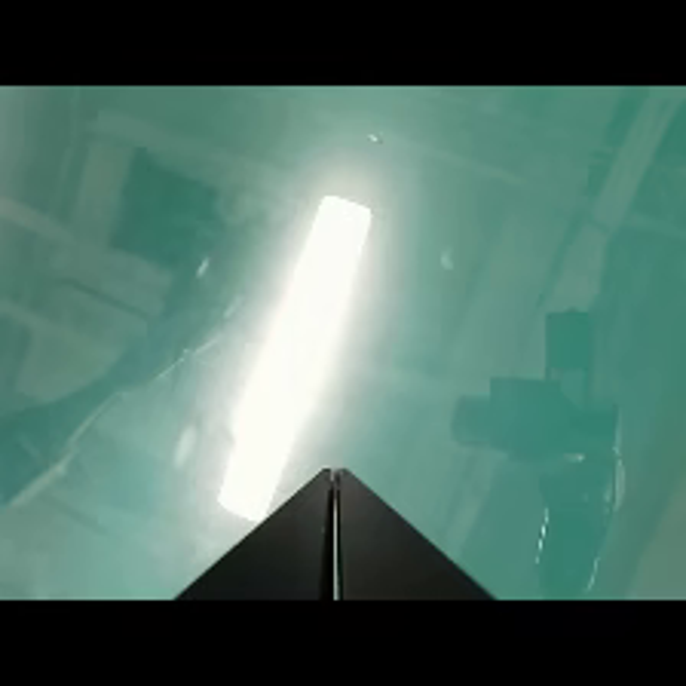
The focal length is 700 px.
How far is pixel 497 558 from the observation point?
0.332m

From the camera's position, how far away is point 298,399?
35.1cm

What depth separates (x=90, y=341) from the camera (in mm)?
374

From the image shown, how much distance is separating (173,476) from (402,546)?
0.260 metres

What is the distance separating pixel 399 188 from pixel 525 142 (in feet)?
0.192

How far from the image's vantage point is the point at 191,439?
0.363 m

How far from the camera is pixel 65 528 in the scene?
38.4 cm

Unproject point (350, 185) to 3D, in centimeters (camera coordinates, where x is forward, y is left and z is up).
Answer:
(33.8, -2.5, 9.4)

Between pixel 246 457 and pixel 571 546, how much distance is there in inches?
6.30

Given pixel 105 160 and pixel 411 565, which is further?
pixel 105 160

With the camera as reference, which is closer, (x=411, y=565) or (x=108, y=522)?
(x=411, y=565)

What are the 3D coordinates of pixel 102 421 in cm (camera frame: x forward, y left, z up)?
(37.5, 10.4, -2.1)

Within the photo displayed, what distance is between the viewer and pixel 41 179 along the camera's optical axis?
37.4 centimetres

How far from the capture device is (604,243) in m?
0.311

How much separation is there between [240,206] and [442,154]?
10.0 cm

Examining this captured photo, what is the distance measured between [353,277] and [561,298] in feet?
0.316

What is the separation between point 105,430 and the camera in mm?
375

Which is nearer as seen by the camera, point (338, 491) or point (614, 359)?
point (338, 491)

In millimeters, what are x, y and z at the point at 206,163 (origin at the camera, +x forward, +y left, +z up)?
(353, 46, 109)

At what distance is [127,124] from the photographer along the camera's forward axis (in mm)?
363

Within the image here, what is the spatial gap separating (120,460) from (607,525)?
241mm
